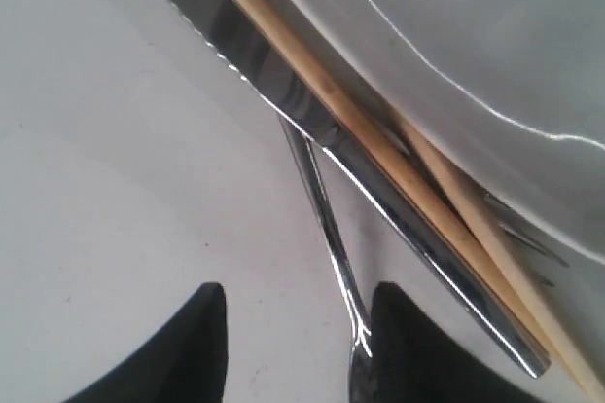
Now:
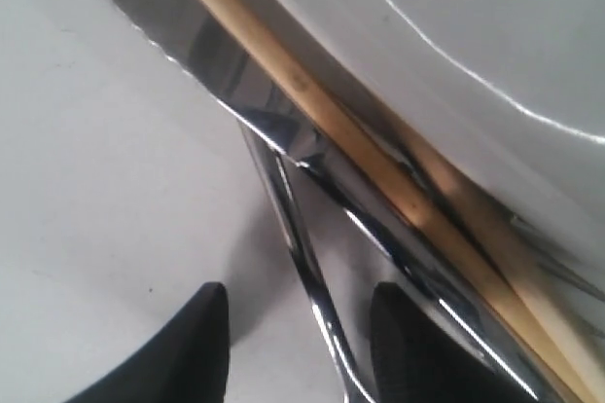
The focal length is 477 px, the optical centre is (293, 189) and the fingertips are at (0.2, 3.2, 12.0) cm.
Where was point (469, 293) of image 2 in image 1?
[451, 252]
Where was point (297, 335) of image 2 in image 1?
[317, 283]
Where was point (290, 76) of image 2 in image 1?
[320, 81]
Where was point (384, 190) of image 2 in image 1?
[387, 167]
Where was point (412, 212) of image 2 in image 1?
[408, 185]
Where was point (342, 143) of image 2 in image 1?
[358, 133]
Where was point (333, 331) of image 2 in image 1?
[346, 281]
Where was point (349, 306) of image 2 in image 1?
[359, 261]
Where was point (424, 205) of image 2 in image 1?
[418, 182]
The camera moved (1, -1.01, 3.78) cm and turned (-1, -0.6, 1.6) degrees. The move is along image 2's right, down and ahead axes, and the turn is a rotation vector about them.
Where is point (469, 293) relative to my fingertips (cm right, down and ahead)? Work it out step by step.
Same point in image 1: (451, 252)
Lens distortion: small
With the camera's turn undone = (451, 252) rotated by (1, 0.6, -1.6) degrees = (458, 239)
Parallax in y = 239 - 293 = -54 px
Pixels from centre = 239 - 189 = 50 px
Depth = (focal length × move down - pixels from centre × move ahead) / parallax = (477 × (-1.01) - 50 × 3.78) / (-54) = (-481.77 - 189) / (-54) = -670.77 / (-54) = 12.4 cm
Right of the camera = (x - centre x) × depth / focal length = (469 - 293) × 12.4 / 477 = 4.6 cm
Down from the camera = (y - centre y) × depth / focal length = (293 - 189) × 12.4 / 477 = 2.7 cm
From the fingertips = (right, down, depth) - fingertips = (4.6, 2.7, 12.4) - (0.2, 3.2, 12.0) = (4.4, -0.5, 0.4) cm
If I closed now, would that point be between the fingertips? maybe
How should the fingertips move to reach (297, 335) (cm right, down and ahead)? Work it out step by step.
Same point in image 1: (317, 283)
Lens distortion: small
With the camera's turn undone = (317, 283) rotated by (1, 0.6, -1.6) degrees = (324, 274)
Parallax in y = 274 - 335 = -61 px
Pixels from centre = 274 - 189 = 85 px
Depth = (focal length × move down - pixels from centre × move ahead) / parallax = (477 × (-1.01) - 85 × 3.78) / (-61) = (-481.77 - 321.3) / (-61) = -803.07 / (-61) = 13.2 cm
Right of the camera = (x - centre x) × depth / focal length = (297 - 293) × 13.2 / 477 = 0.1 cm
Down from the camera = (y - centre y) × depth / focal length = (335 - 189) × 13.2 / 477 = 4.0 cm
From the fingertips = (right, down, depth) - fingertips = (0.1, 4.0, 13.2) - (0.2, 3.2, 12.0) = (-0.1, 0.8, 1.2) cm
If I closed now, would that point be between the fingertips? maybe
